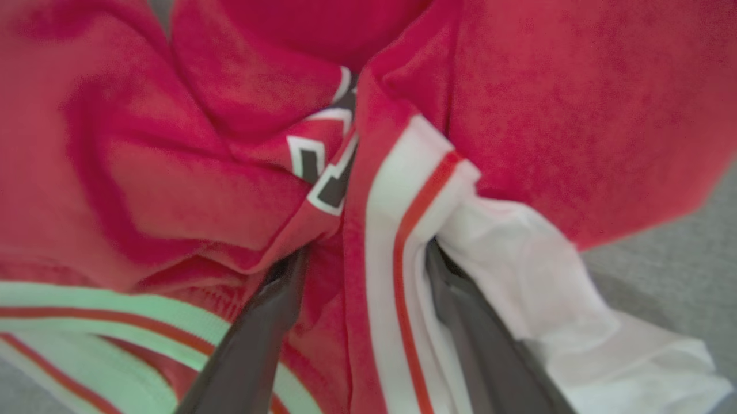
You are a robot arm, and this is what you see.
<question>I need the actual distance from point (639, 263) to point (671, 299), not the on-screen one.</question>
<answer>roughly 1.7 cm</answer>
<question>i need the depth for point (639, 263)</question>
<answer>roughly 8.8 cm</answer>
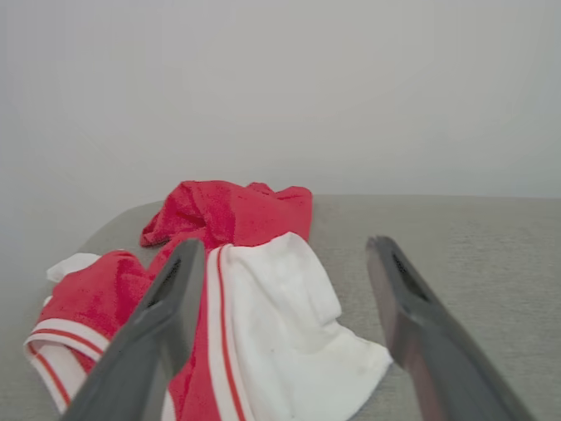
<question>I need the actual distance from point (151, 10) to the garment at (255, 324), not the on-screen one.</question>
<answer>roughly 45.3 cm</answer>
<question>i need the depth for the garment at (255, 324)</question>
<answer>roughly 26.3 cm</answer>
